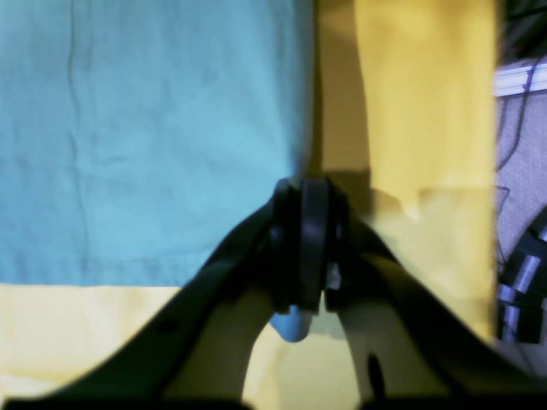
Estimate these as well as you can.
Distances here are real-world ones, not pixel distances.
Measured point to point, point (x=507, y=134) and point (x=121, y=152) are 90.5 cm apart.
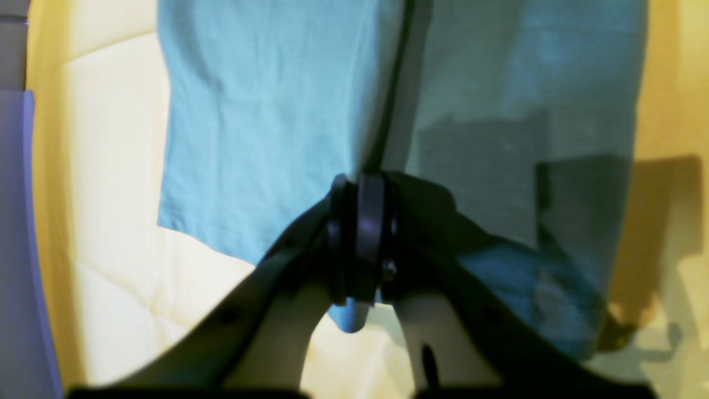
Measured point to point, point (x=99, y=363) and point (x=457, y=137) are 44.5 cm apart.
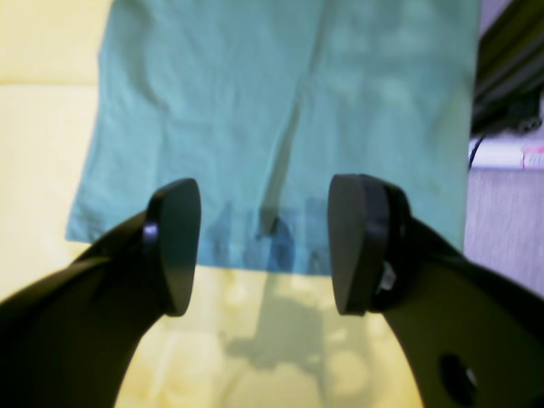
Measured point to point, point (x=67, y=166) and point (x=526, y=259) are 108.2 cm apart.
